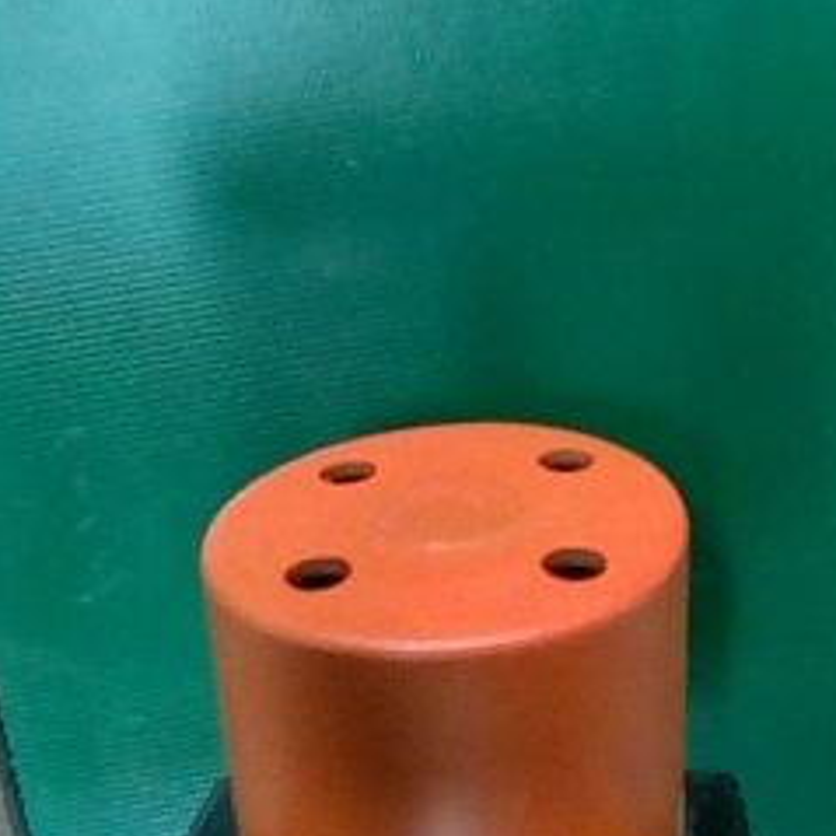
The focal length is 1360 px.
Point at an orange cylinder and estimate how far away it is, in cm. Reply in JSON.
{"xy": [449, 603], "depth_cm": 11.2}
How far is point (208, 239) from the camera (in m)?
0.163
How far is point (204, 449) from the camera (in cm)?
16.7
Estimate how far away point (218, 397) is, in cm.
16.6
